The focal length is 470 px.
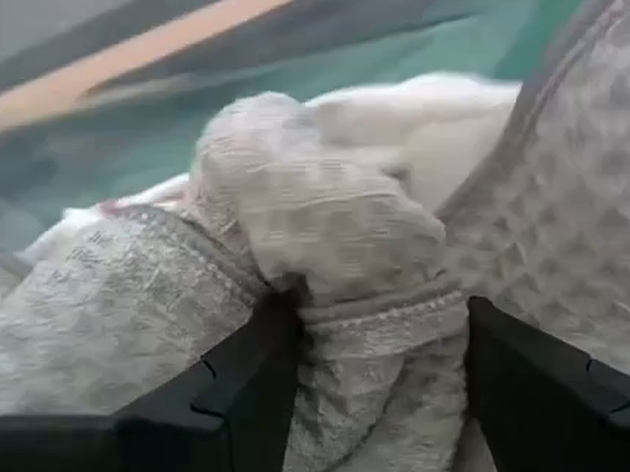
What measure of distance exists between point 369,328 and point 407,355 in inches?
0.43

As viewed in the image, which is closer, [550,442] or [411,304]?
[550,442]

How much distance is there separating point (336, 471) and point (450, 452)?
2.6cm

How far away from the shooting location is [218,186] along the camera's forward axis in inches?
4.09

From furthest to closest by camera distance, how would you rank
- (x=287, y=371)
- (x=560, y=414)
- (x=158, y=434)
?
(x=287, y=371)
(x=560, y=414)
(x=158, y=434)

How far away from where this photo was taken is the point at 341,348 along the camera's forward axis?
97mm

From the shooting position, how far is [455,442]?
3.99 inches

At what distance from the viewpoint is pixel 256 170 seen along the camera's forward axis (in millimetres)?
100

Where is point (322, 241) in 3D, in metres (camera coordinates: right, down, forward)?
(0.002, 0.001, 0.095)

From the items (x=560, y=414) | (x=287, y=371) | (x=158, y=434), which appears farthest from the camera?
(x=287, y=371)

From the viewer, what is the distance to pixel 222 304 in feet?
0.342

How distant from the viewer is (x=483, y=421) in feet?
0.299

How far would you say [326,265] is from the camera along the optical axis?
0.314 feet

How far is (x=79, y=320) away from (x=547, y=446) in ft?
0.293

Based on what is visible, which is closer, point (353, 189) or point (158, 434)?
point (158, 434)

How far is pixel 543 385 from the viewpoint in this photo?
2.70 inches

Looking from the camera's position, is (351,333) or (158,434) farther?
(351,333)

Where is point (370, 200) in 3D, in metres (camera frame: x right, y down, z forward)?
(0.011, -0.007, 0.092)

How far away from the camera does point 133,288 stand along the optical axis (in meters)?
0.100

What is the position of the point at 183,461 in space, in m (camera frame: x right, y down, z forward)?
(-0.013, 0.022, 0.046)

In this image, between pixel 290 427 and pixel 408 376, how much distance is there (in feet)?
0.089
